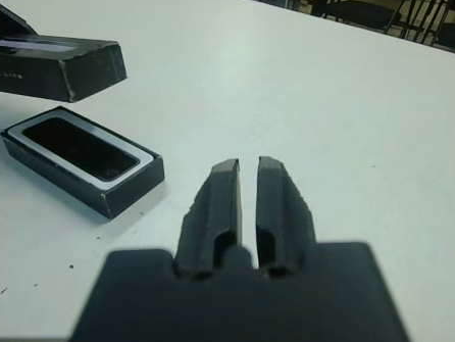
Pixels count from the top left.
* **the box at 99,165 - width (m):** 0.051
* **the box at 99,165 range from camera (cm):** 19.0
